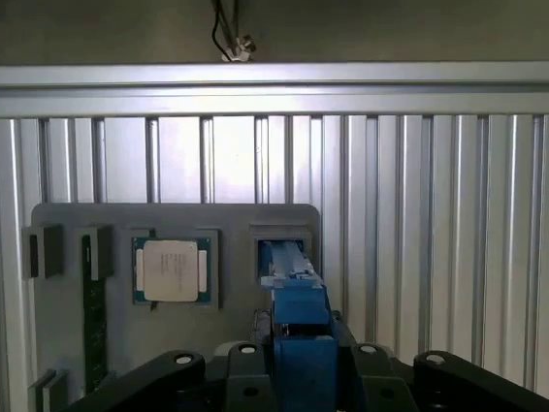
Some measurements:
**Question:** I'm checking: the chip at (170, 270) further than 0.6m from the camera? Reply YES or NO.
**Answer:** NO.

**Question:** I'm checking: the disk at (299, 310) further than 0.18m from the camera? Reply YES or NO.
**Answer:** NO.

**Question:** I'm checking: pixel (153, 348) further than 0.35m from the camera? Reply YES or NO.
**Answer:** NO.

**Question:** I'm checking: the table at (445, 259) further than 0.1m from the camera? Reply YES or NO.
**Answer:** YES.

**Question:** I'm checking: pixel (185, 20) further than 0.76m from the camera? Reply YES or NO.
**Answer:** YES.

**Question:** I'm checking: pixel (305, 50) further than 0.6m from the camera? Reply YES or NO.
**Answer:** YES.

